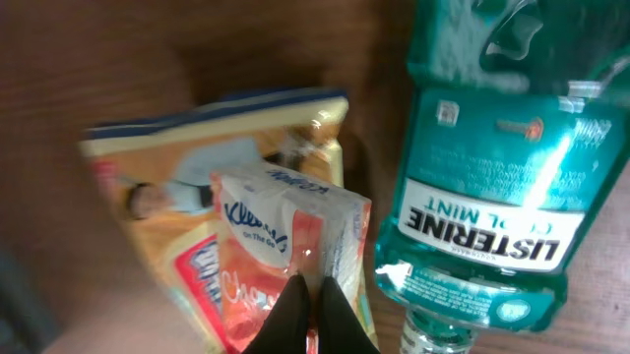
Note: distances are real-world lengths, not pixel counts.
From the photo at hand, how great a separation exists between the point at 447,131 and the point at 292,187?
0.053 metres

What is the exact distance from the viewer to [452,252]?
0.117 m

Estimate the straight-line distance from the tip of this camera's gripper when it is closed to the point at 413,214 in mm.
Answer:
50

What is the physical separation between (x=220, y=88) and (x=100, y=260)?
0.801ft

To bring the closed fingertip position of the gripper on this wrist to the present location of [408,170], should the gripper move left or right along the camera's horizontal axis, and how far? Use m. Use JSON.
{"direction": "right", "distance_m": 0.035}

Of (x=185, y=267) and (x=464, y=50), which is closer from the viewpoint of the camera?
(x=464, y=50)

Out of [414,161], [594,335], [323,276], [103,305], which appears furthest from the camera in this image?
[103,305]

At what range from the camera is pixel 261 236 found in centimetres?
10.4

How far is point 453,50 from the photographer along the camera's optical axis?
0.091 meters

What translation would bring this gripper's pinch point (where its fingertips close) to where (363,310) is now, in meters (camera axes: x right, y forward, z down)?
(0.030, 0.088, 0.042)

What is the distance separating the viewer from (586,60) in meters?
0.082

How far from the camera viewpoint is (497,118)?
0.311ft

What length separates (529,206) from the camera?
0.337 feet

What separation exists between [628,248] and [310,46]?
157 millimetres

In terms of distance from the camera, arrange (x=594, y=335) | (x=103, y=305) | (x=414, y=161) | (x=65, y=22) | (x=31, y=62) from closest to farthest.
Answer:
(x=414, y=161) → (x=594, y=335) → (x=65, y=22) → (x=31, y=62) → (x=103, y=305)

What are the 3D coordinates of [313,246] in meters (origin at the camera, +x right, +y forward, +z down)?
(0.000, 0.089, 0.020)

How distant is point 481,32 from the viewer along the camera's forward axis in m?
0.086

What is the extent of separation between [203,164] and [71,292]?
0.363 m

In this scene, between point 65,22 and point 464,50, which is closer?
point 464,50

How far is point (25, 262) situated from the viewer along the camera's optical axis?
38.7cm

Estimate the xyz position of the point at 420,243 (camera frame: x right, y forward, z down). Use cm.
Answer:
(4.2, 12.2, 2.6)

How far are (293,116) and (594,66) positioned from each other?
0.093m

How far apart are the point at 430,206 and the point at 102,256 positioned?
0.315m

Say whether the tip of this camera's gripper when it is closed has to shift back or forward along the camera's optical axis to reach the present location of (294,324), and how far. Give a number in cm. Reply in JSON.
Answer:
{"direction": "back", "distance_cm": 3.0}

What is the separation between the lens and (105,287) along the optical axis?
32.9cm

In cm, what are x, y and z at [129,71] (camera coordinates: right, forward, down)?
(-11.2, 19.5, -6.4)

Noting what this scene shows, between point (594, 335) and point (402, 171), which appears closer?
point (402, 171)
